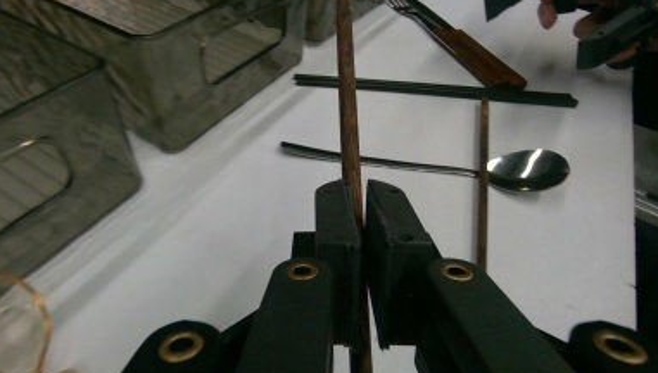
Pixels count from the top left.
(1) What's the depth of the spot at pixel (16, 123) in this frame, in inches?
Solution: 5.3 in.
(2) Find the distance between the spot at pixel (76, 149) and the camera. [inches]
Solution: 6.4 in.
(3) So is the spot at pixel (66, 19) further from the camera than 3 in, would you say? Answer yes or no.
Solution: Yes.
